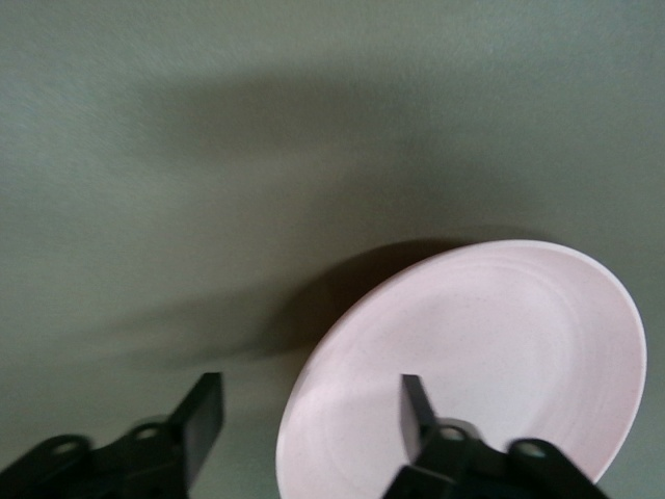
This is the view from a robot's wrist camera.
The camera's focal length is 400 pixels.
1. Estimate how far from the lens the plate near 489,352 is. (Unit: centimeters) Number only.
21.3
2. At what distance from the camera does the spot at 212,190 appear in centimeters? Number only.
16.2
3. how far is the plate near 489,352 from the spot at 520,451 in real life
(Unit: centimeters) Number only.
11.7
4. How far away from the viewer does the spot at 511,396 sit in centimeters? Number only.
22.6
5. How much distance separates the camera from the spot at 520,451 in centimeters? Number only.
10.1
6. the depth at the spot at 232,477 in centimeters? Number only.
21.1
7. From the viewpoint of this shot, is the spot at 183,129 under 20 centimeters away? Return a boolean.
True
